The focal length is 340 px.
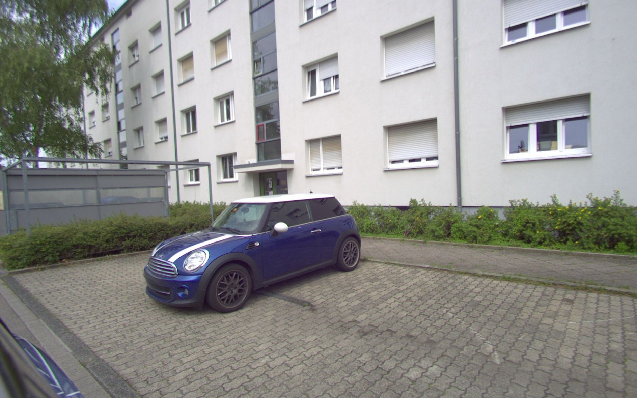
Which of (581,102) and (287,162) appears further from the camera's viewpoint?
(287,162)

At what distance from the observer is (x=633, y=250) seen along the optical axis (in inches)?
236

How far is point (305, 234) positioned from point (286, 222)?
524 mm

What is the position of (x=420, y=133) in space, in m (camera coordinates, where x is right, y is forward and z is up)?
(3.07, 10.22, 1.93)

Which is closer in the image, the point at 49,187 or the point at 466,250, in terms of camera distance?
the point at 466,250

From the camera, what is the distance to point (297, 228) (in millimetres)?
5108

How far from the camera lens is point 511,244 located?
23.3 feet

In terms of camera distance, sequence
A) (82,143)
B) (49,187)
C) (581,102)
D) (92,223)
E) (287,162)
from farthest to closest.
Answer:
(82,143) > (287,162) > (49,187) > (92,223) > (581,102)

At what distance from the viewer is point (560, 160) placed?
25.6 ft

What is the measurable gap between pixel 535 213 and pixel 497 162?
6.30ft

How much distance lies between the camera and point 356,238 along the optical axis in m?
6.12

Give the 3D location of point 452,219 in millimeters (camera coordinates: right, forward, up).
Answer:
(3302, 8385, -501)

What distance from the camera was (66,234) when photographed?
24.3 ft

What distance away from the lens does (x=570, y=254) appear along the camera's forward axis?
6.12 meters

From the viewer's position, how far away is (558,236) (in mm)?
6953

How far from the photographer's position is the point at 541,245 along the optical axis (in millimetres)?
6780

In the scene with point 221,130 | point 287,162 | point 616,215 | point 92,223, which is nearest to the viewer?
point 616,215

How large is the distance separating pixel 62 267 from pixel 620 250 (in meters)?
10.8

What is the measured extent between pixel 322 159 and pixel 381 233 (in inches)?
179

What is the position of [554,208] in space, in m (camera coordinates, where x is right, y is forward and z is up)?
(5.02, 7.24, -0.20)

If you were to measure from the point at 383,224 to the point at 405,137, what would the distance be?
2871 millimetres

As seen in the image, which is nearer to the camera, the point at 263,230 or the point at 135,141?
the point at 263,230

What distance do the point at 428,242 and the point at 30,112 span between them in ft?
66.4
